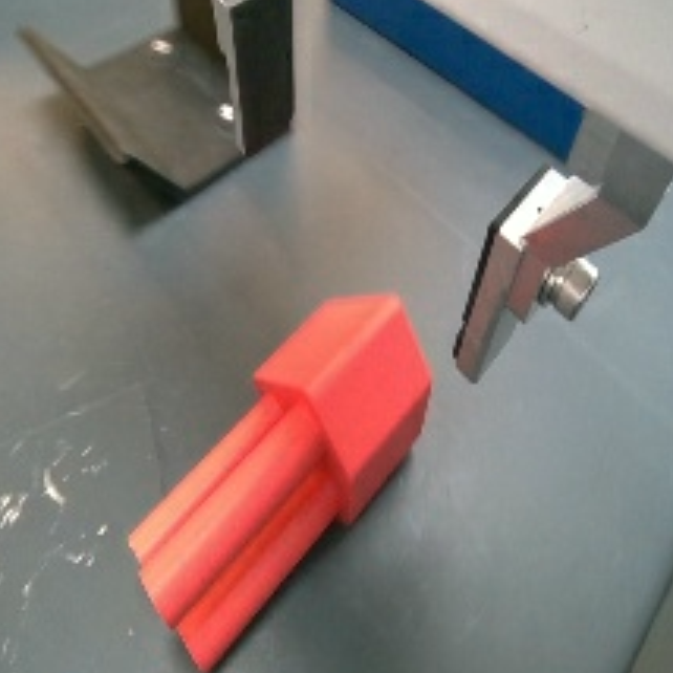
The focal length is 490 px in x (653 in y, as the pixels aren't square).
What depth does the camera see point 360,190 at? 28.0 cm.
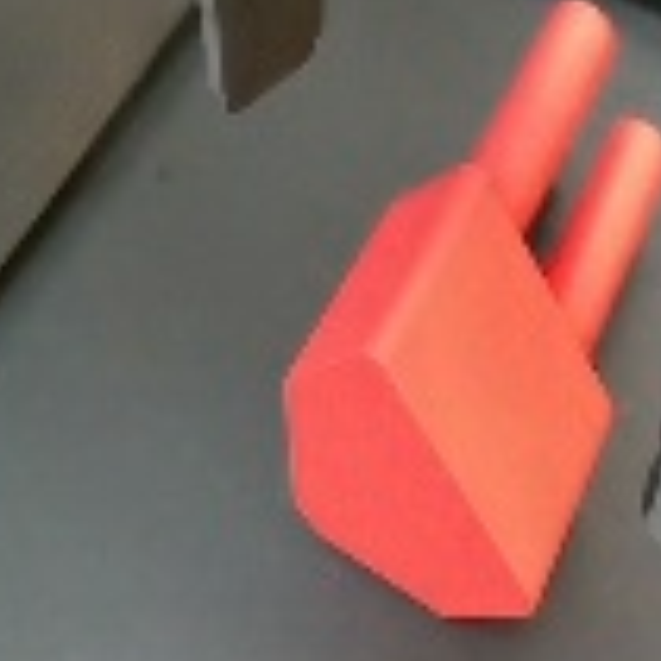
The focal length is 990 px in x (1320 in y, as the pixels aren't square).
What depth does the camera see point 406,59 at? 28.4 cm.
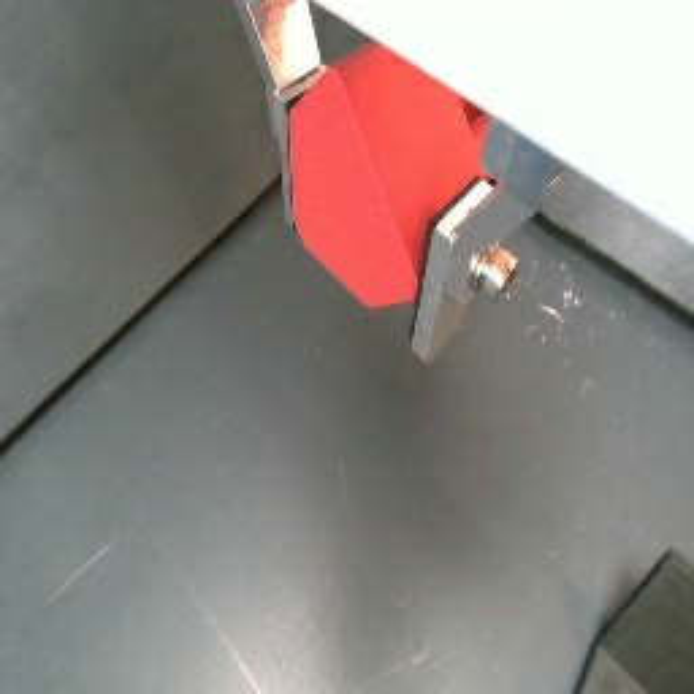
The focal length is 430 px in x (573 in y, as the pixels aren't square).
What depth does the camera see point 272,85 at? 14.1 cm.
